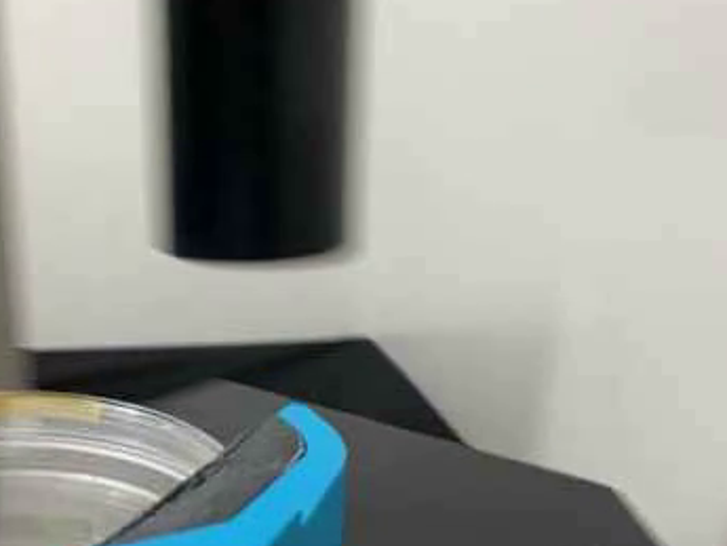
Order the spot at pixel <647, 374> and the spot at pixel <38, 66> by distance to the camera: which is closest? Tell me briefly.
Answer: That's the spot at pixel <647, 374>.
I need the actual distance from the spot at pixel <154, 298> to the spot at pixel <647, 374>, not the on-screen one. Tell me briefly.
Answer: About 46.5 cm.
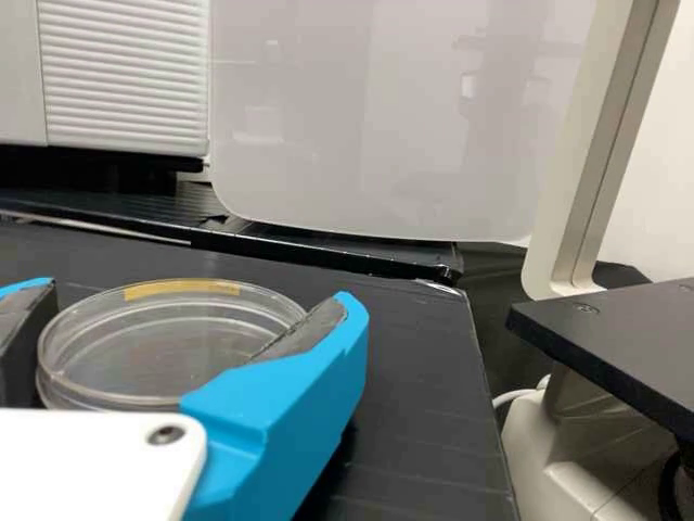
Order the spot at pixel <388, 338> and the spot at pixel <319, 227> by distance to the camera: which is closest? Tell me briefly.
Answer: That's the spot at pixel <388, 338>.
I need the actual distance from the spot at pixel <388, 338> to the spot at pixel <667, 286>, not the on-screen one. Tell me briefly.
Answer: About 18.2 cm.
